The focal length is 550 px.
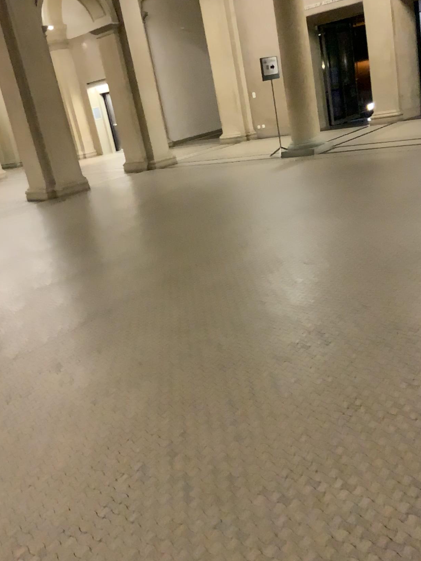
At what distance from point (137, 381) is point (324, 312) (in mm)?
1178

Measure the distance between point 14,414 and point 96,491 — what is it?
90 centimetres

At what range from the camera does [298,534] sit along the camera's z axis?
5.68 ft

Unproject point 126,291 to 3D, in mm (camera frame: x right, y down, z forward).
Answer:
(-656, 88, 4315)

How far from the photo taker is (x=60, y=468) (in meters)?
2.30

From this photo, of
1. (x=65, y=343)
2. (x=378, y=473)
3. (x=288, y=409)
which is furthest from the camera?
(x=65, y=343)

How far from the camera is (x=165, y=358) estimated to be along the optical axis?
308 centimetres

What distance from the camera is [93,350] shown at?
3.38m

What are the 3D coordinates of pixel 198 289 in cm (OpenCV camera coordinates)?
(-9, 6, 406)

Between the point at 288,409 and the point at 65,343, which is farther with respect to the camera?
the point at 65,343

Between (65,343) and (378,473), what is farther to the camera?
(65,343)

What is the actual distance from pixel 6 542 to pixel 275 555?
3.14ft

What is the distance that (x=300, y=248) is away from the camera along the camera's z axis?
14.9 feet

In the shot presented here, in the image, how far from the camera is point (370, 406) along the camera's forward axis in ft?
7.48

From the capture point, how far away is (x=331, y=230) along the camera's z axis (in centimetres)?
486

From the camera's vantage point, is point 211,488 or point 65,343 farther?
point 65,343

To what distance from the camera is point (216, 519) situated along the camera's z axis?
1.86 meters

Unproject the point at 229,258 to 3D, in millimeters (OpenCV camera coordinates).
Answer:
(160, -186, 4623)

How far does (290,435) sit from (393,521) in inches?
22.6

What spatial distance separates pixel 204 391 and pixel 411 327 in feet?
3.73

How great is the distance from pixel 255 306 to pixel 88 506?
5.86ft

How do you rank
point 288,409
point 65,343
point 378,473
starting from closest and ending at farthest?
point 378,473
point 288,409
point 65,343

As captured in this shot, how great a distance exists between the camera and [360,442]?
6.84 ft
